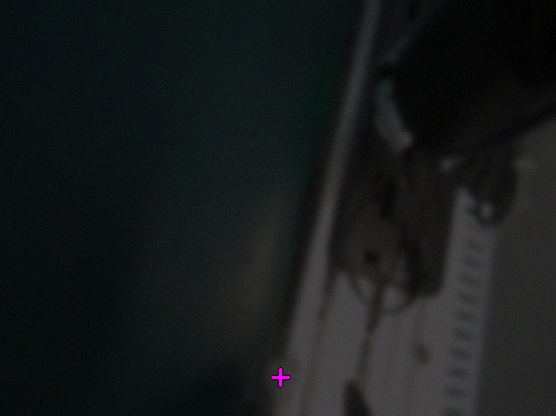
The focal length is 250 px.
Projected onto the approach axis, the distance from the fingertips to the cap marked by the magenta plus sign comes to 11 millimeters.
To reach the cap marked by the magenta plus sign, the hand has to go left.
